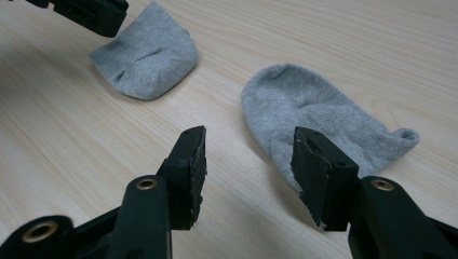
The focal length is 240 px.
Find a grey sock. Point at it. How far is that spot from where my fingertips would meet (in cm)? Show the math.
Where the fingertips would meet: pixel (247, 143), depth ≈ 11.2 cm
Grey sock: pixel (145, 62), depth ≈ 19.0 cm
Forward = object depth - fingertip depth = 19.0 - 11.2 = 7.8 cm
Right of the fingertips ≈ -7.6 cm
Down from the fingertips ≈ -6.1 cm
Total distance = √(forward² + right² + down²) = √(7.8² + (-7.6)² + (-6.1)²) = 12.5 cm
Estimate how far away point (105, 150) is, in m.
0.16
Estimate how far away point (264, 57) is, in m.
0.21
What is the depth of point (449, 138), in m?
0.16
